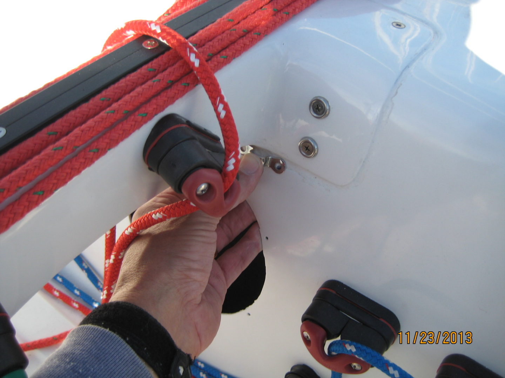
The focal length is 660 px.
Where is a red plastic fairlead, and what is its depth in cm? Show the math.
Position in the image: (321, 356)
Edges: (300, 329), (360, 373)
Size in pixels = sqrt((360 - 300)**2 + (373 - 329)**2) = 74 px
Actual size ~ 5.3 cm
Depth = focal length * actual size / size in pixels = 660 * 5.3 / 74 = 47.3 cm
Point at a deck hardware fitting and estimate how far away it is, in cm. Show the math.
Position in the image: (266, 159)
Edges: (242, 146), (285, 169)
Size in pixels = sqrt((285 - 242)**2 + (169 - 146)**2) = 49 px
Actual size ~ 3.6 cm
Depth = focal length * actual size / size in pixels = 660 * 3.6 / 49 = 48.5 cm
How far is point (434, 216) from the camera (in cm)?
42.9
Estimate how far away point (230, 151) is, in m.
0.414
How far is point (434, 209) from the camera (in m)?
0.428
